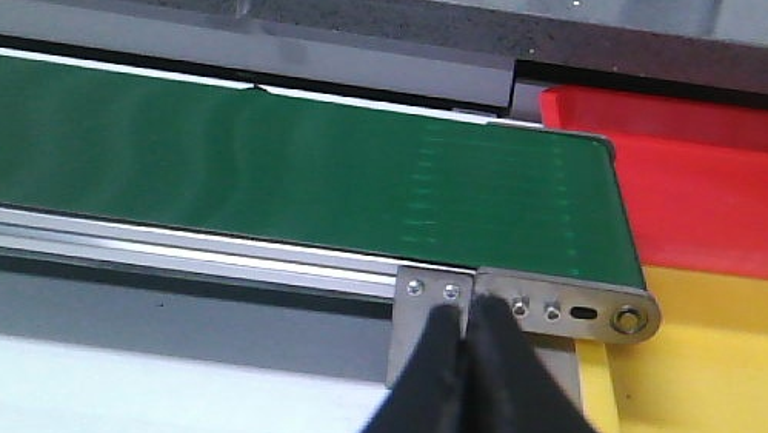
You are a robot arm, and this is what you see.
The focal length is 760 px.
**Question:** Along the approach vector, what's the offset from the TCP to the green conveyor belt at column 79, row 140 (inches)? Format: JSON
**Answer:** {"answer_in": 10.1}

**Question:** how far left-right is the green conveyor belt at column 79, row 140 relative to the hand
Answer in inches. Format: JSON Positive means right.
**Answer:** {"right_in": -7.7}

